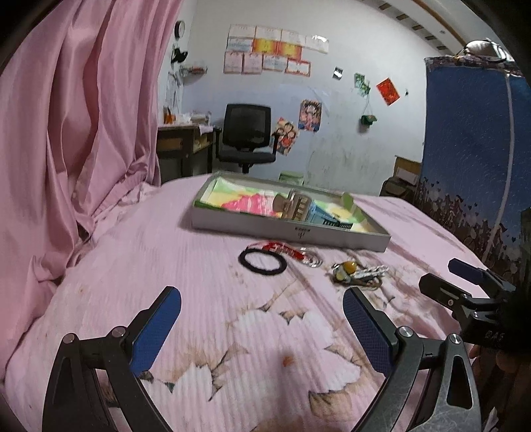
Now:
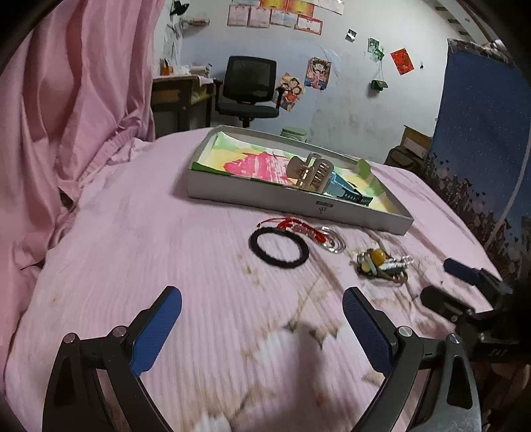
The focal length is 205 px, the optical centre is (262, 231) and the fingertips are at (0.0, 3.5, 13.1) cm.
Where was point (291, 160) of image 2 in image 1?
[275, 197]
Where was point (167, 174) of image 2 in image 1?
[174, 212]
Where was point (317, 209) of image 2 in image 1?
[297, 234]
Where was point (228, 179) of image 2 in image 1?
[223, 213]
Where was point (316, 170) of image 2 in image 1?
[296, 204]
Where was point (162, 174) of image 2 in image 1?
[170, 212]
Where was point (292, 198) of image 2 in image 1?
[275, 226]
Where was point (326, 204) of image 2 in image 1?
[304, 229]
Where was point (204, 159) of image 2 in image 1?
[205, 199]
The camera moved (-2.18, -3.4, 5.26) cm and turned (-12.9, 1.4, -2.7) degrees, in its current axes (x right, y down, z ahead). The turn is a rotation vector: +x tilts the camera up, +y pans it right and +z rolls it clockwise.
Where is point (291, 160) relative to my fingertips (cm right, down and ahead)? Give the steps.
In image 1: (275, 197)
Lens distortion: small
With the camera's turn undone = (275, 197) rotated by (12.9, -1.4, 2.7) degrees = (273, 148)
Disparity in x = 273 - 291 = -18 px
Pixels from centre = 273 - 262 = 11 px
Depth = (focal length × move right - pixels from centre × move ahead) / disparity = (205 × (-2.18) - 11 × 5.26) / (-18) = (-446.9 - 57.86) / (-18) = -504.76 / (-18) = 28.0 cm
Right of the camera ≈ 4.2 cm
Down from the camera ≈ -10.2 cm
Offset = (right, down, depth) - fingertips = (4.2, -10.2, 28.0) - (0.0, 3.5, 13.1) = (4.2, -13.7, 14.9) cm
Between the fingers? no
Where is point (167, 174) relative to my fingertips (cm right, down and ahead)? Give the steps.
In image 1: (174, 212)
Lens distortion: too large to triangulate
Depth by eye ≈ 26.0 cm
Right of the camera ≈ -13.4 cm
Down from the camera ≈ -8.0 cm
Offset = (right, down, depth) - fingertips = (-13.4, -8.0, 26.0) - (0.0, 3.5, 13.1) = (-13.4, -11.5, 12.9) cm
Between the fingers? no
